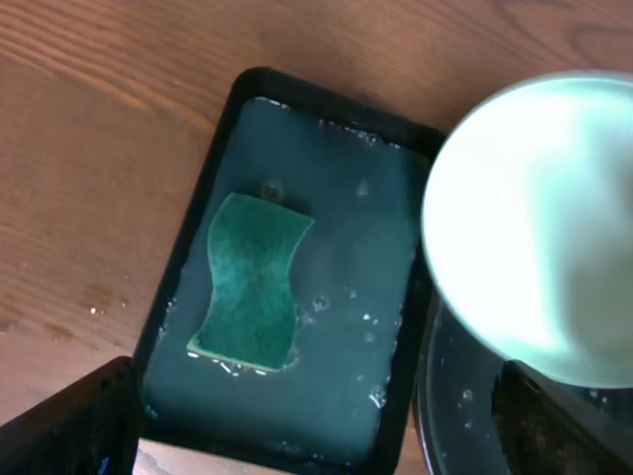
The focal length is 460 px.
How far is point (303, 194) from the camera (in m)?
0.366
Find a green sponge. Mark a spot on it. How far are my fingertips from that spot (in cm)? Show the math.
Where the fingertips would meet: pixel (314, 384), depth ≈ 9.5 cm
Green sponge: pixel (252, 282), depth ≈ 31.9 cm
Forward = object depth − fingertip depth = 31.9 − 9.5 = 22.4 cm
Right of the fingertips ≈ -4.5 cm
Down from the fingertips ≈ 0.8 cm
Distance = √(forward² + right² + down²) = √(22.4² + (-4.5)² + 0.8²) = 22.9 cm
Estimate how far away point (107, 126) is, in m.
0.349
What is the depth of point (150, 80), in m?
0.365
